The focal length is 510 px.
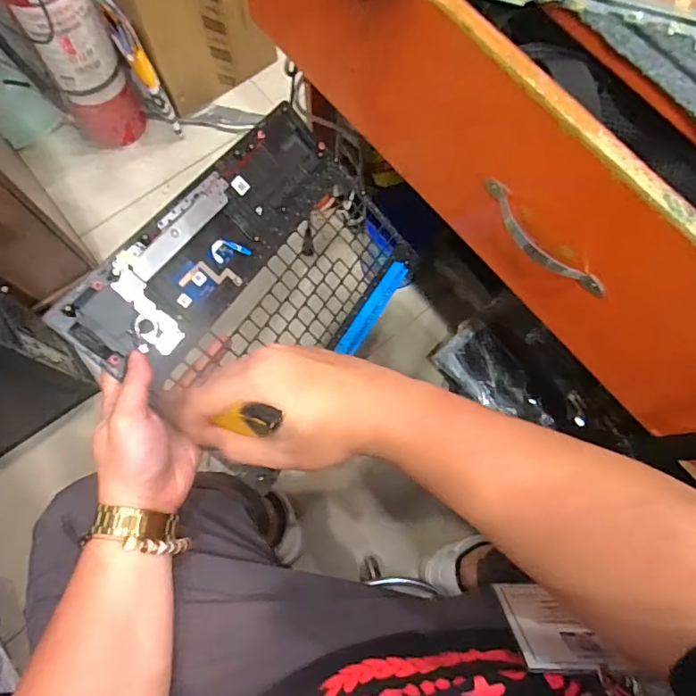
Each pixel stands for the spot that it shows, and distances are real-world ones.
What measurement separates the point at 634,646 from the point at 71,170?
1.391 meters

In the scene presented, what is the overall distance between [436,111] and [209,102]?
992 mm

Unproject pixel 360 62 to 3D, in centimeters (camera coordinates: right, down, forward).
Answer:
(1.3, -29.2, 52.4)

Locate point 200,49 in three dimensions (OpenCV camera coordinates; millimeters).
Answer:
(-332, -671, 1153)

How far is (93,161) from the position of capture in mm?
1225

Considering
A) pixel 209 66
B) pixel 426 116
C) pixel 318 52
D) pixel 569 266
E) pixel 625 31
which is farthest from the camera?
pixel 209 66

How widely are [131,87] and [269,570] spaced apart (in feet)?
3.617

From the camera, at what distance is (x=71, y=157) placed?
1.221m

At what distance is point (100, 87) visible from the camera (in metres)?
1.060

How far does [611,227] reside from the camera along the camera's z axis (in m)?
0.376

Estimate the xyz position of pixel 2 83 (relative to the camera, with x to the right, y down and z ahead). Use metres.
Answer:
(-0.734, -0.562, 1.089)

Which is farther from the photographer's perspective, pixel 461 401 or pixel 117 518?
pixel 117 518

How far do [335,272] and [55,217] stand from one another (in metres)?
0.803

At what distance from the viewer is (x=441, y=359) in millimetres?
951

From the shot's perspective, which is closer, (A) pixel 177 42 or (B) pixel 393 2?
(B) pixel 393 2

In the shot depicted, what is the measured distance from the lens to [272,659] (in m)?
0.404

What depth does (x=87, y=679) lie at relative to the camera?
12.87 inches

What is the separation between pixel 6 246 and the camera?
2.822ft

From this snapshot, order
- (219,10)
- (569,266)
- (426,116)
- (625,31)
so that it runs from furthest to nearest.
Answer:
1. (219,10)
2. (426,116)
3. (569,266)
4. (625,31)

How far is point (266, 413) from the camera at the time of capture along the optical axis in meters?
0.306

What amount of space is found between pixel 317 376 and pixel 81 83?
1.021 meters

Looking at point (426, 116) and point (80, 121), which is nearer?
point (426, 116)

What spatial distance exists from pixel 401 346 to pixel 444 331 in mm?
98
